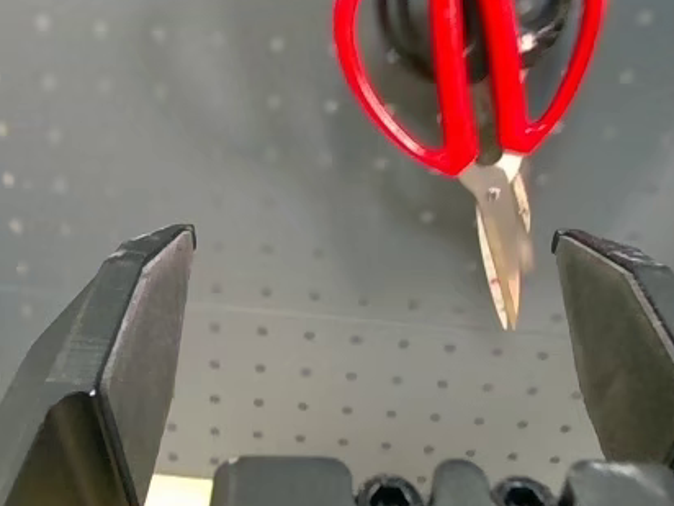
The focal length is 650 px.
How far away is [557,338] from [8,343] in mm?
278

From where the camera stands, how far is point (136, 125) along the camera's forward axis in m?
0.275

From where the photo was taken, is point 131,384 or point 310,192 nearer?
point 131,384

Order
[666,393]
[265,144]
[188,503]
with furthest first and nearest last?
[188,503]
[265,144]
[666,393]

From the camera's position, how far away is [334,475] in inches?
2.52

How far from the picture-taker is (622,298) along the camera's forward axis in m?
0.102

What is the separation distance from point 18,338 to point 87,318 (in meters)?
0.275

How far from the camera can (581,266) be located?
0.383 ft

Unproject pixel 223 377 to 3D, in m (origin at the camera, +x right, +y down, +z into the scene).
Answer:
(-0.060, 0.064, 0.340)

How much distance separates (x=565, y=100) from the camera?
229 millimetres

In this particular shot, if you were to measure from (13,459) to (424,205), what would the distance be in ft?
0.779

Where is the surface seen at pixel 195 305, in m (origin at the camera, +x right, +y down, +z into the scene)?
(-0.070, 0.025, 0.319)

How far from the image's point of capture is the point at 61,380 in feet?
0.262

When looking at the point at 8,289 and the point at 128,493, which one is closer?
the point at 128,493

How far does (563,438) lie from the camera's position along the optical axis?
359mm

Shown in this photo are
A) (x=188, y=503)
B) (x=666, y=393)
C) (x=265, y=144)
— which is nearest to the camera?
(x=666, y=393)

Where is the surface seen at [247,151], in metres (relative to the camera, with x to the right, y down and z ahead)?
(-0.039, -0.045, 0.280)

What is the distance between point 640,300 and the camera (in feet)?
0.321

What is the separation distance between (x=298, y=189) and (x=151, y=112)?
7.1 cm

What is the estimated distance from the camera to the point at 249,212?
0.965 ft

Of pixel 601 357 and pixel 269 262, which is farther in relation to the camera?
pixel 269 262

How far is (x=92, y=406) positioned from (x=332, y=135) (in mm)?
209

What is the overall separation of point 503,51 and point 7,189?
22.4 centimetres
